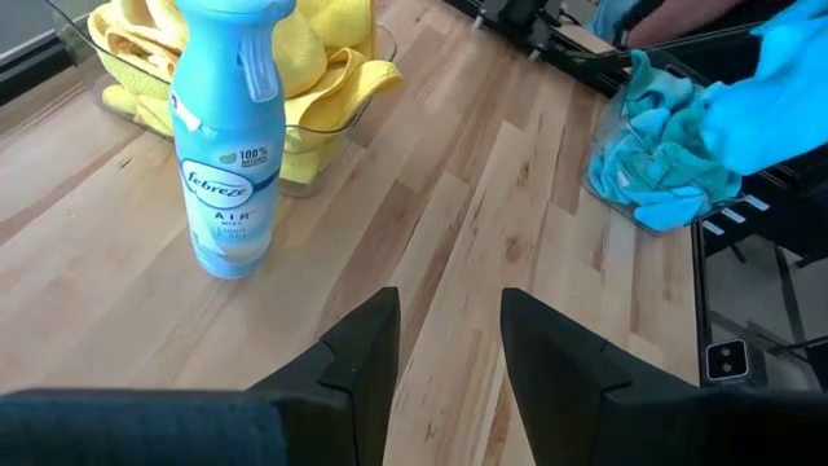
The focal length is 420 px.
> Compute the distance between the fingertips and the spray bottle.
Around 15.8 cm.
